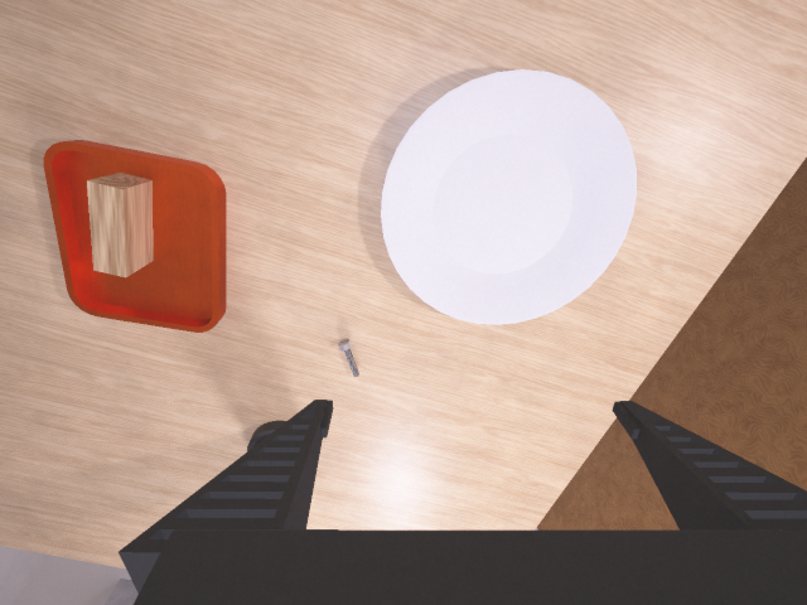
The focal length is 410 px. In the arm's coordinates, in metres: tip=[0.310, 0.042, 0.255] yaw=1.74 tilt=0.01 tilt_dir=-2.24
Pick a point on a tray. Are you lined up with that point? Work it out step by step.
Tray: at (178, 237)
Going straight down, the gripper lands at: (428, 210)
Error right in the image ≈ -0.259 m
Error up in the image ≈ -0.032 m
Image right, in the arm's axes = (cos(yaw), sin(yaw)) = (cos(1.74), sin(1.74)) = (-0.168, 0.986)
Image up, in the arm's axes = (-sin(yaw), cos(yaw)) = (-0.986, -0.168)
Move = error right * image right + error up * image up = -0.259 * (-0.168, 0.986) + (-0.032) * (-0.986, -0.168) = (0.075, -0.250) m
New position = tip + move = (0.310, 0.042) + (0.075, -0.250) = (0.385, -0.208) m
Length of the move = sqrt(0.075^2 + (-0.250)^2) = 0.261 m
Lined up (within 0.02 m)? 0.261 >= 0.02, so no
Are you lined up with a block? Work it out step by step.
Block: at (120, 223)
Going straight down, the gripper lands at: (428, 210)
Error right in the image ≈ -0.283 m
Error up in the image ≈ -0.004 m
Image right, in the arm's axes = (cos(yaw), sin(yaw)) = (cos(1.74), sin(1.74)) = (-0.168, 0.986)
Image up, in the arm's axes = (-sin(yaw), cos(yaw)) = (-0.986, -0.168)
Move = error right * image right + error up * image up = -0.283 * (-0.168, 0.986) + (-0.004) * (-0.986, -0.168) = (0.051, -0.278) m
New position = tip + move = (0.310, 0.042) + (0.051, -0.278) = (0.361, -0.236) m
Length of the move = sqrt(0.051^2 + (-0.278)^2) = 0.283 m
Lined up (within 0.02 m)? 0.283 >= 0.02, so no
